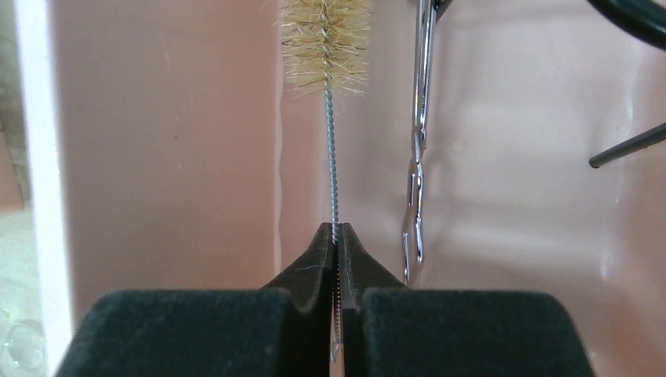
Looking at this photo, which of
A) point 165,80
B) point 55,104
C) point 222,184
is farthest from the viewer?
point 222,184

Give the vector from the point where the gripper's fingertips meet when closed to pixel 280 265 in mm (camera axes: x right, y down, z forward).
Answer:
(-30, 23, 36)

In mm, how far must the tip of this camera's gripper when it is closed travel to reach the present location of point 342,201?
60

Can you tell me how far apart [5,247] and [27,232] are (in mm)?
31

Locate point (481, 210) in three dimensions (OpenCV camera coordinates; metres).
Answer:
(0.079, 0.009, 0.190)

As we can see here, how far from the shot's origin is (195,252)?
121 millimetres

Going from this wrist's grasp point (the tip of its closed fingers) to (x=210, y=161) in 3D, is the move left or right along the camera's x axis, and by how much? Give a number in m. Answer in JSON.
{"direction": "left", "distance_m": 0.046}

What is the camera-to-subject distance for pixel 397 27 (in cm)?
18.8

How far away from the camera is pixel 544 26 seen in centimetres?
17.1

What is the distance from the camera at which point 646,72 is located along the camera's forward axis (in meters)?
0.160

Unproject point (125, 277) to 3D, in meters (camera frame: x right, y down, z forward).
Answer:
(-0.060, 0.023, 0.094)

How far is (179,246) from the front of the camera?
11.3 centimetres

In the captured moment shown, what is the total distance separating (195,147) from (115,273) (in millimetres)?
47

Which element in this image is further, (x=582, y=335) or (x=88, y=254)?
(x=582, y=335)

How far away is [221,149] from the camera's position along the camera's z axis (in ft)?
0.429

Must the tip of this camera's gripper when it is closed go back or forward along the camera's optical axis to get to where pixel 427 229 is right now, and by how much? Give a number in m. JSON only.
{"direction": "forward", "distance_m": 0.049}

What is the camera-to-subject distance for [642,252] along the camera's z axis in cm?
16.2

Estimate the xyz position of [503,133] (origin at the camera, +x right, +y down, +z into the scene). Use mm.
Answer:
(88, -32, 182)

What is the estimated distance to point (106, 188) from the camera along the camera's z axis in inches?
3.44

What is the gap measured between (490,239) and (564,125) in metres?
0.071

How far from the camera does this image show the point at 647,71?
160 mm

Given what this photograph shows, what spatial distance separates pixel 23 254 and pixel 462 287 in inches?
13.98

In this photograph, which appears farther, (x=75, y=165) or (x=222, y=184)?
(x=222, y=184)

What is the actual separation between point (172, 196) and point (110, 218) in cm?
2.1

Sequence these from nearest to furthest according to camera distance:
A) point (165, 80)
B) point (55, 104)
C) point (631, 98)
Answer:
point (55, 104) → point (165, 80) → point (631, 98)

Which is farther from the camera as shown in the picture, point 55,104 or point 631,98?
point 631,98

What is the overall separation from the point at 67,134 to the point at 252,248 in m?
0.092
